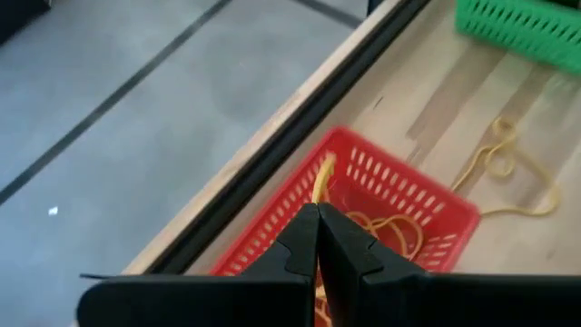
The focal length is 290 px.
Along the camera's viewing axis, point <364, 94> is 29.5 cm out.
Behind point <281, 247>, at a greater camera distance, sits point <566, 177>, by 16.5 cm.
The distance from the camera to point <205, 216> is 25.3 cm.
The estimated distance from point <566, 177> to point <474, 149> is 7.0 cm.
